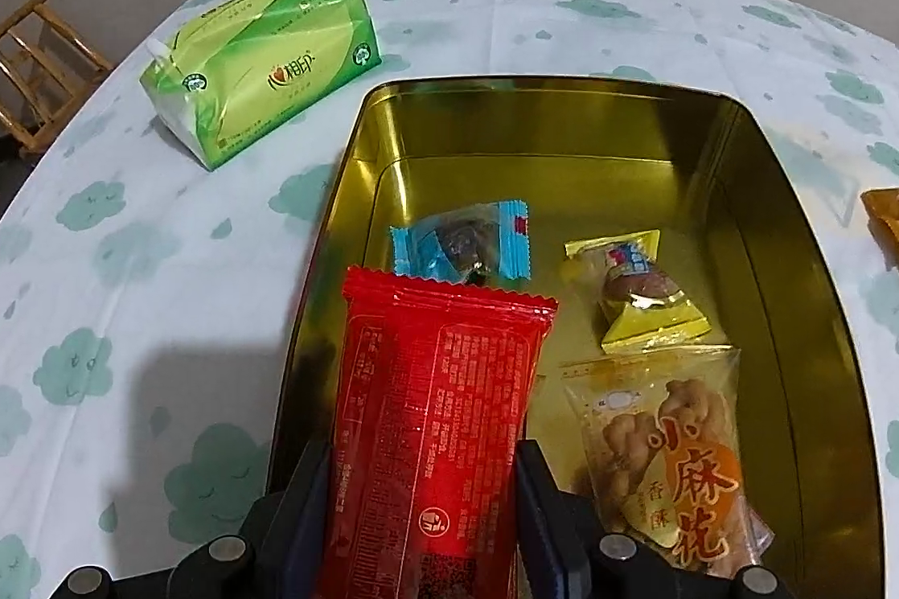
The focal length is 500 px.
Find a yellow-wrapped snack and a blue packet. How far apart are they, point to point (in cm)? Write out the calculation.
Yellow-wrapped snack: pixel (650, 313), depth ≈ 16.1 cm
Blue packet: pixel (472, 244), depth ≈ 17.9 cm
Offset in the image plane ≈ 6.7 cm
Depth offset = 17.9 - 16.1 = 1.8 cm
Straight-line distance = √(offset in the image plane² + depth offset²) = √(6.7² + 1.8²) = 6.9 cm
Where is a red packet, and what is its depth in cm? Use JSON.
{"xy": [414, 596], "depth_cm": 10.0}
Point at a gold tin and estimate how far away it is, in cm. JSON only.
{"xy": [601, 157], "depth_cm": 22.4}
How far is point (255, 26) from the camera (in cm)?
23.8
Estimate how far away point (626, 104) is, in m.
0.194
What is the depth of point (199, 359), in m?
0.200
